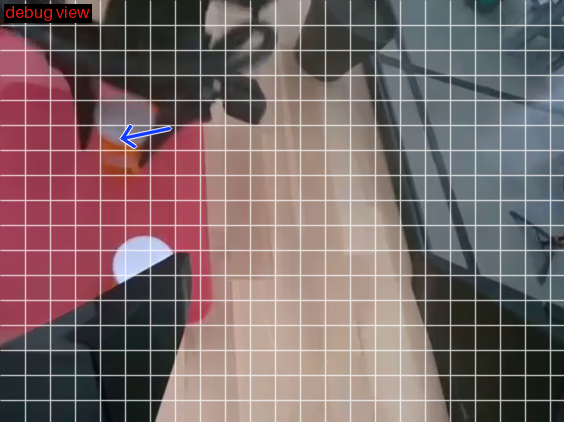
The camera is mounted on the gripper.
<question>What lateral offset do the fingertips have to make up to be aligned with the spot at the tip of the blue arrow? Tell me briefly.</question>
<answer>Close to 114mm to the left.</answer>
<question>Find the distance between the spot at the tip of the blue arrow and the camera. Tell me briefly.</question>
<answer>I'd estimate 289mm.</answer>
